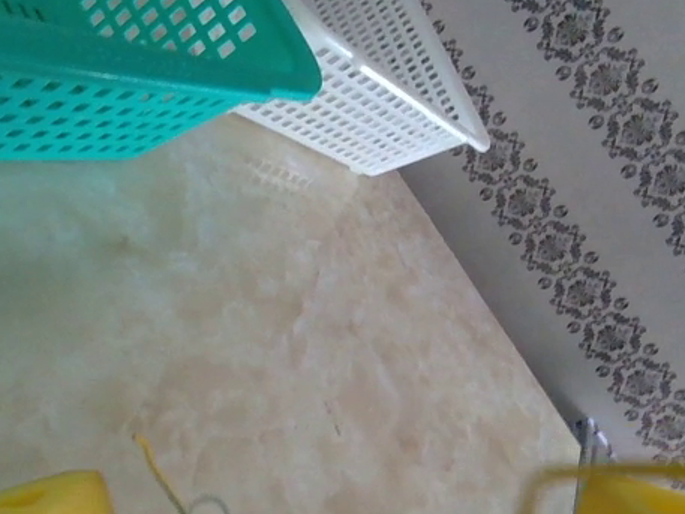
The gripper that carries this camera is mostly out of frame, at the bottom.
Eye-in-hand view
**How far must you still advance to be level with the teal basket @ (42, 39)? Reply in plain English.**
9.7 centimeters along the approach axis.

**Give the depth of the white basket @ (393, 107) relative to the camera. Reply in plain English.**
Roughly 40.0 centimeters.

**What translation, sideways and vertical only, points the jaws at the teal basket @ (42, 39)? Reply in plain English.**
Slide 7.9 centimeters left and 6.3 centimeters up.

